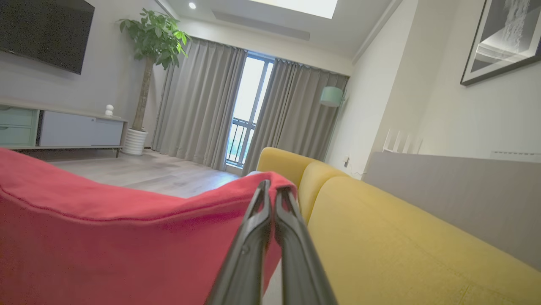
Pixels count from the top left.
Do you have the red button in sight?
No

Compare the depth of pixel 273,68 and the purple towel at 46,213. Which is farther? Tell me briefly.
I don't see any purple towel in this image.

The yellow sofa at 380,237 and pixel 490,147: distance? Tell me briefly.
My estimate is 0.80 m.

